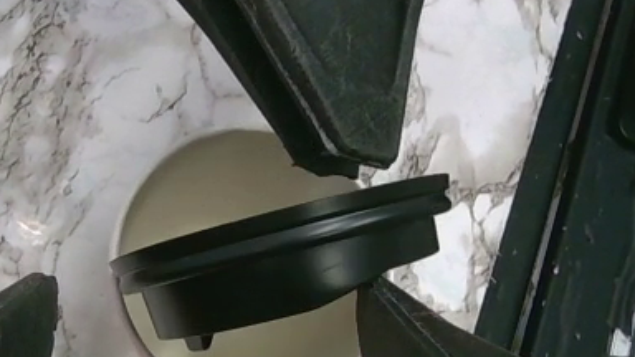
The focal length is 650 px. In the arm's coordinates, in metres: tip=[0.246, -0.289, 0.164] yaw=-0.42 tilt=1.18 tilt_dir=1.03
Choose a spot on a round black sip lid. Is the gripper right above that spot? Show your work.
Round black sip lid: at (285, 261)
Spot straight below the gripper: (204, 292)
Offset right in the picture ~ 0.012 m
Offset up in the picture ~ 0.003 m
Picture right, in the arm's axes = (cos(yaw), sin(yaw)) = (cos(-0.42), sin(-0.42)) = (0.913, -0.408)
Picture up, in the arm's axes = (-sin(yaw), cos(yaw)) = (0.408, 0.913)
Move = offset right * picture right + offset up * picture up = 0.012 * (0.913, -0.408) + 0.003 * (0.408, 0.913) = (0.012, -0.002) m
New position = tip + move = (0.246, -0.289) + (0.012, -0.002) = (0.258, -0.291) m
Distance to move = sqrt(0.012**2 + (-0.002)**2) = 0.012 m
Lined up (within 0.02 m)? 0.012 < 0.02, so yes
